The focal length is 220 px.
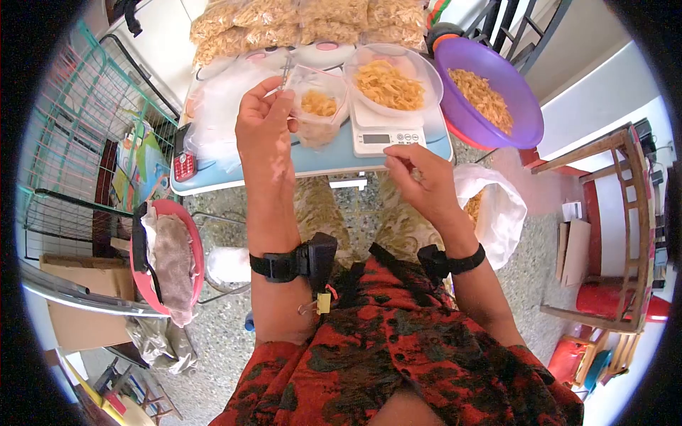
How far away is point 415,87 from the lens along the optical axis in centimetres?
35.0

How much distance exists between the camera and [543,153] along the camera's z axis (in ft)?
2.812

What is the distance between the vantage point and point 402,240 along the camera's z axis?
19.60 inches

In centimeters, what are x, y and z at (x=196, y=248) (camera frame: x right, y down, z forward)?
(-34.7, 8.1, 40.5)

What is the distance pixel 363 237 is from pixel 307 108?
2.110ft

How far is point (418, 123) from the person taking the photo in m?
0.373

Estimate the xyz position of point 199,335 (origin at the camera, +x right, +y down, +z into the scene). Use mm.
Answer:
(-751, 612, 771)

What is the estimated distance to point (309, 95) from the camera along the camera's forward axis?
294 millimetres

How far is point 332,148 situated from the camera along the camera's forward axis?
378mm

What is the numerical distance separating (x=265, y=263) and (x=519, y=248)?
4.164ft

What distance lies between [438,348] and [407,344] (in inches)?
1.43

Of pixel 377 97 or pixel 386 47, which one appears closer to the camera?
pixel 377 97

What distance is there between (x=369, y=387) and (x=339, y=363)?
0.043 metres

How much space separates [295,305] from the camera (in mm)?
252

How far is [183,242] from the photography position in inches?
13.78

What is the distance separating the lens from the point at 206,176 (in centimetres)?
34.1

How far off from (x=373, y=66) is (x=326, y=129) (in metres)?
0.162

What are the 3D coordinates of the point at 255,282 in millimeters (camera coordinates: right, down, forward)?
(-117, 86, 244)

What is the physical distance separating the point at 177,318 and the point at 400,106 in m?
0.635
